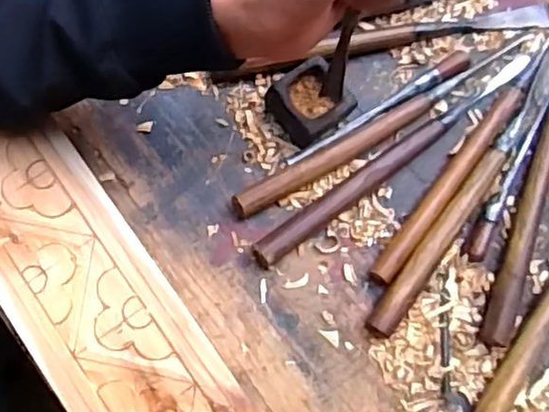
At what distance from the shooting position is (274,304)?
1.389 feet

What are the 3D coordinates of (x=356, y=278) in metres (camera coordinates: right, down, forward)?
(0.054, 0.050, 0.437)

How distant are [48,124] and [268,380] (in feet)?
0.748

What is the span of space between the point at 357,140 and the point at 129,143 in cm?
16.2

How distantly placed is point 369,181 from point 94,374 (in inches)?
8.90

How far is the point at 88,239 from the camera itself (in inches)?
15.04

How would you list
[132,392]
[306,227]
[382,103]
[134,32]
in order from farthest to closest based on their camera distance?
[382,103], [306,227], [132,392], [134,32]

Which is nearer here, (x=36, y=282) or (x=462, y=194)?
(x=36, y=282)

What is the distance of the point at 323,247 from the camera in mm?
436

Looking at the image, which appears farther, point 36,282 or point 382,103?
point 382,103

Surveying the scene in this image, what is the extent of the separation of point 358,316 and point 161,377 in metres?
0.141

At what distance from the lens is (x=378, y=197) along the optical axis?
451 mm

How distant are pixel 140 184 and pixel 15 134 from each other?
9.4 centimetres

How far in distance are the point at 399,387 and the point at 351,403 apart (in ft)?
0.109

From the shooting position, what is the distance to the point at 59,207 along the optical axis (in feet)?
1.257

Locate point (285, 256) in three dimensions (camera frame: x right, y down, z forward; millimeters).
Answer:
(6, 35, 431)

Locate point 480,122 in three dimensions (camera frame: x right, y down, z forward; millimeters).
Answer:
(142, -60, 469)

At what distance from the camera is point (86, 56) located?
304 millimetres

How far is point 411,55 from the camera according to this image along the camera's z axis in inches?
18.78

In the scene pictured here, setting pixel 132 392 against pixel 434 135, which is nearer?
pixel 132 392

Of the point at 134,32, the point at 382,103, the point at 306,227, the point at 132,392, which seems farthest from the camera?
the point at 382,103

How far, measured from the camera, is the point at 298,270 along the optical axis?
1.413 ft

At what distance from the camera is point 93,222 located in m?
0.385
